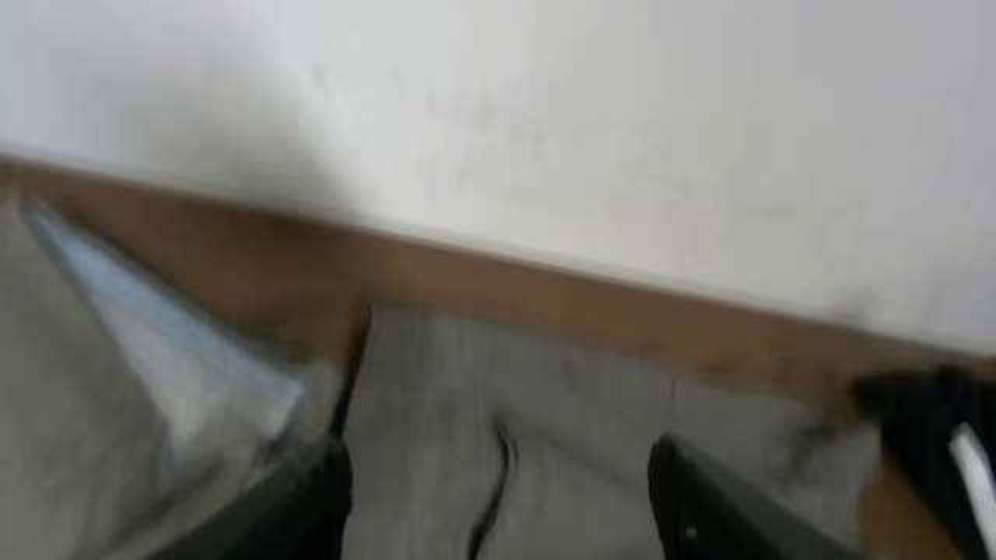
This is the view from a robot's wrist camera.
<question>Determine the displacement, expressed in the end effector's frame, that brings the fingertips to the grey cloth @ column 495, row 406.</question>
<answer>Left by 0.4 centimeters, then down by 18.5 centimeters, then forward by 23.5 centimeters</answer>
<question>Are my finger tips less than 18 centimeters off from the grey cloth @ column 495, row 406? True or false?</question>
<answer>False</answer>
